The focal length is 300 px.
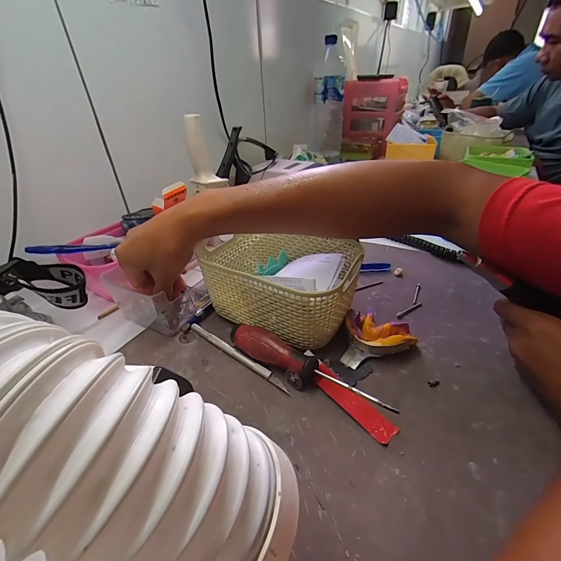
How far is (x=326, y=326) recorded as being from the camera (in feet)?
0.929

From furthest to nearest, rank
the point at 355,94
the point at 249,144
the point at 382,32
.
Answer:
the point at 382,32, the point at 355,94, the point at 249,144

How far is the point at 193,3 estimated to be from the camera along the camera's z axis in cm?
45.1

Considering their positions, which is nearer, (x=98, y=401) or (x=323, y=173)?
(x=98, y=401)

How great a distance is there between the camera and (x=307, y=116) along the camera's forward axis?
0.838 metres

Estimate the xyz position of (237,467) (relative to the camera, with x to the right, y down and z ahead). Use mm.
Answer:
(-15, 65, 105)

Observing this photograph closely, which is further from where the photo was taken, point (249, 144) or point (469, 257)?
point (249, 144)

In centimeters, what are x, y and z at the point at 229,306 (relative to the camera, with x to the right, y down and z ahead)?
(-5.5, 2.8, 32.4)

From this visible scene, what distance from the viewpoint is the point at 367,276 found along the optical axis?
1.362ft

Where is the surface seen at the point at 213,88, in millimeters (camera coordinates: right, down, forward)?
(-120, -345, 539)

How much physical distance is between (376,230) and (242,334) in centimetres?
16.7

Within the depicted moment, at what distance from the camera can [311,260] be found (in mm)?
340

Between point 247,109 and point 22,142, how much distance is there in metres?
0.602

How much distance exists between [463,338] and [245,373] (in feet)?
0.749

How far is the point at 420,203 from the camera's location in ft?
0.871

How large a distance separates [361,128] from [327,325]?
3.095 feet

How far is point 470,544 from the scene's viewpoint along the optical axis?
0.178m

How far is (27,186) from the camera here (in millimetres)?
407

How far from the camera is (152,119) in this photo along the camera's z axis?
537mm

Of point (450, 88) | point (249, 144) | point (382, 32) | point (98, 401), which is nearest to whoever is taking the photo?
point (98, 401)

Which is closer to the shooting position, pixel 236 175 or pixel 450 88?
pixel 236 175

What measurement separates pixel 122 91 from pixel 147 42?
3.29 inches

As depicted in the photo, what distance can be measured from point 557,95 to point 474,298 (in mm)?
1122
